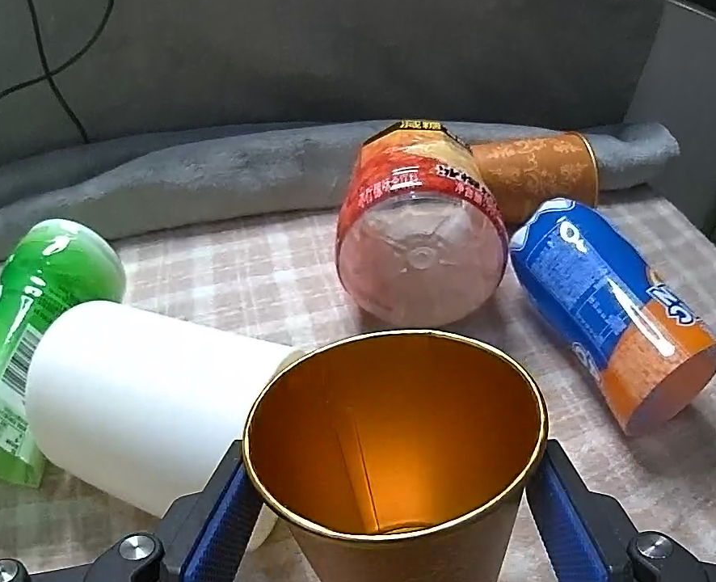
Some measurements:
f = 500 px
The spot at column 129, row 429 and the spot at column 479, row 520: which one is nearer to the camera?
The spot at column 479, row 520.

Depth reading at the spot at column 429, row 409? No need to be exact. Write numbers in words.
Six inches.

How much deeper does the spot at column 165, row 145 sit in the image than the spot at column 402, row 397? No need to be exact. Write numbers in words.
Six inches.

How far from the spot at column 486, row 43 is the spot at column 402, row 397? No need to be exact. Write numbers in words.
Twelve inches.

Compute the depth of the spot at column 331, row 263 in camera coordinates. No need to be exact. Write numbers in words.
Twelve inches.

